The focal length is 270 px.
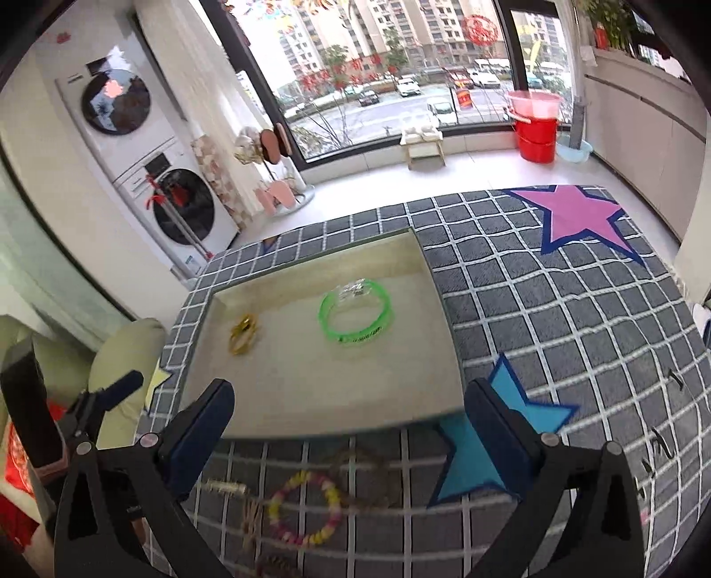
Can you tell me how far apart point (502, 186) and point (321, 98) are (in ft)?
4.364

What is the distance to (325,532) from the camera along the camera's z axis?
0.153 m

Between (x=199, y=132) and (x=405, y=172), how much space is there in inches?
58.30

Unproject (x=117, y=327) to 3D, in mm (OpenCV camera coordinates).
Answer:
(-810, 84, 702)

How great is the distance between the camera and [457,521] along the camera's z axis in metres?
0.137

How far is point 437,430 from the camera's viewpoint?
189 millimetres

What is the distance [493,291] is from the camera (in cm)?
24.9

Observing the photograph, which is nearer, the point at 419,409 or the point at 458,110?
the point at 419,409

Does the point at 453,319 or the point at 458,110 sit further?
the point at 458,110

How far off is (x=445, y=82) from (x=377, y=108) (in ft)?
1.722

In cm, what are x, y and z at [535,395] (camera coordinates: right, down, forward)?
(15.0, 7.4, 17.3)

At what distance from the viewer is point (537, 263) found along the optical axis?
0.802 feet

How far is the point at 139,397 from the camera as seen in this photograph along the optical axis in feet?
1.542

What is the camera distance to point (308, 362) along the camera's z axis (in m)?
0.269

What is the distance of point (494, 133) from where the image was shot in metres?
1.413

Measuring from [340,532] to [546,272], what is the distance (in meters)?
0.312

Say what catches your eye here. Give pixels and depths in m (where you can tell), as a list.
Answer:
- yellow bracelet [243, 334]
- shallow beige tray [421, 265]
- blue star [480, 451]
- green bangle [356, 317]
- cloth [555, 320]: 0.202 m
- pink star [573, 213]: 0.266 m
